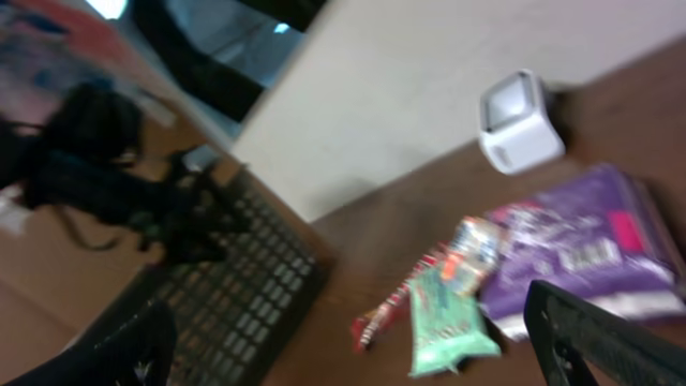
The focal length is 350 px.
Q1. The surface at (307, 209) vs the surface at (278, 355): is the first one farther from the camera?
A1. Yes.

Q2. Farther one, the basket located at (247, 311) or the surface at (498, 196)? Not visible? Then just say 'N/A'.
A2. The basket located at (247, 311).

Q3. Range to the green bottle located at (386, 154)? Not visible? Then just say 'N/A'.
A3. N/A

